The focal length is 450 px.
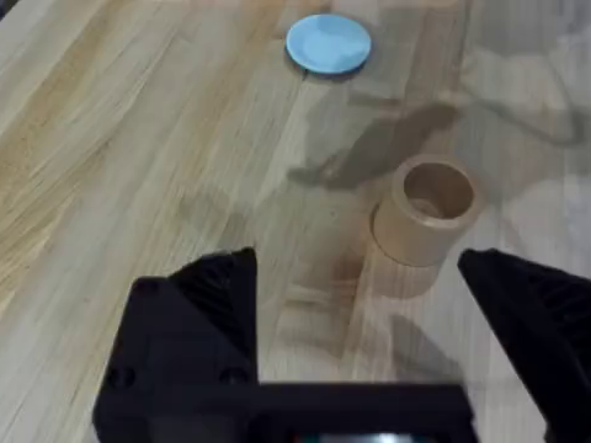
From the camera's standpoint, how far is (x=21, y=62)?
1.342 feet

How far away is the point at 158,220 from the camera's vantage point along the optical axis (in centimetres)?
33.7

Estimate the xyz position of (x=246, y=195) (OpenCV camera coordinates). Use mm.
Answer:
(-39, -21, 353)

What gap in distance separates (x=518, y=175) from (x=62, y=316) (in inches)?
14.34

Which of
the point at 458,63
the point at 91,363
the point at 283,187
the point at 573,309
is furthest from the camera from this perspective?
the point at 458,63

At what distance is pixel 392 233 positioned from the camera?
1.042 ft

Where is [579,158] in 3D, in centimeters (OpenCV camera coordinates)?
(23.2, -5.2, 39.1)

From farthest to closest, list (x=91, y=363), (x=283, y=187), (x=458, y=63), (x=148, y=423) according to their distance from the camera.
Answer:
(x=458, y=63), (x=283, y=187), (x=91, y=363), (x=148, y=423)

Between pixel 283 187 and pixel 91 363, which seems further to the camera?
pixel 283 187

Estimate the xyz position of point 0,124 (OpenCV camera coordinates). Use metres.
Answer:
(-0.257, -0.085, 0.372)

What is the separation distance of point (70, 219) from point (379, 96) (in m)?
0.283

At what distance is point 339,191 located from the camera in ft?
1.182

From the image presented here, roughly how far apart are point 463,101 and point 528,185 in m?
0.095

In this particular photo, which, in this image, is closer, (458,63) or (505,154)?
(505,154)

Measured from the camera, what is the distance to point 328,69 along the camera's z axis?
413mm

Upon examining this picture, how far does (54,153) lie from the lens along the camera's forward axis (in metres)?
0.361

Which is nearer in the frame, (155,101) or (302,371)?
(302,371)

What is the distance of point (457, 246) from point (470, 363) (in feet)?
0.279

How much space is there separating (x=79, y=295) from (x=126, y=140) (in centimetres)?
13.9

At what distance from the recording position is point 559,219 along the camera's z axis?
0.360m

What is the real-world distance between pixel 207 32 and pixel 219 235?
8.96 inches

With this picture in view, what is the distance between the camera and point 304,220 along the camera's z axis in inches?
13.59

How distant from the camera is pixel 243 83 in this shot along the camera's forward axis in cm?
41.1
